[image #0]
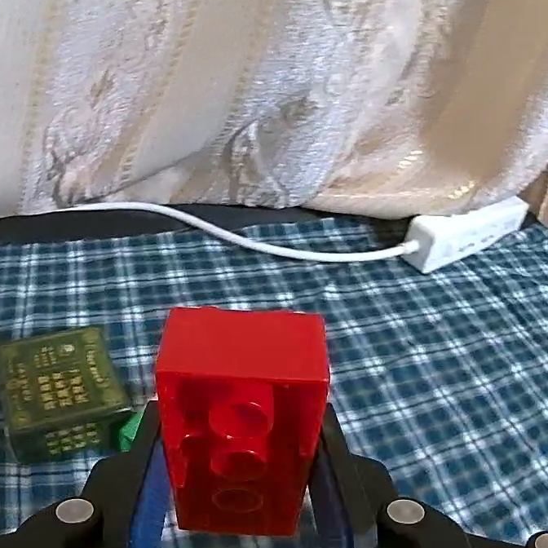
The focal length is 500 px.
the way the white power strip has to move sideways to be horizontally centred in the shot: left.
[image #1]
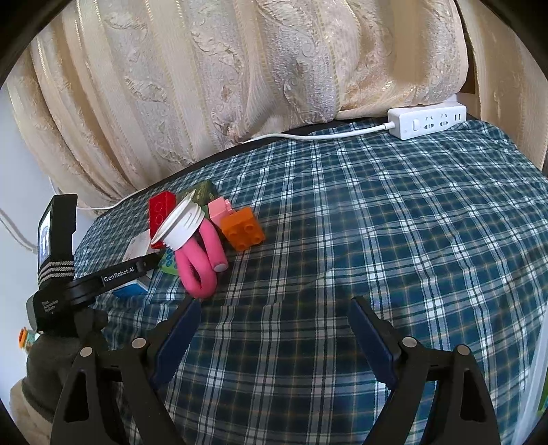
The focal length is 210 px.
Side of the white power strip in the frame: right.
